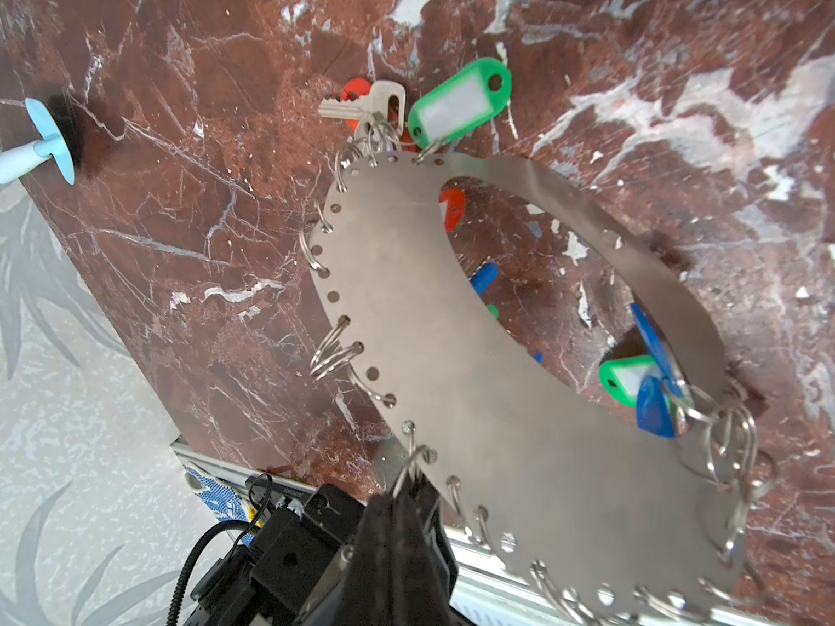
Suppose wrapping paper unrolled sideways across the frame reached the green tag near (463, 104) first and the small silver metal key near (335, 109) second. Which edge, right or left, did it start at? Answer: right
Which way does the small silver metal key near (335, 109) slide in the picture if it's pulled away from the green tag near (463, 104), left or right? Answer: left
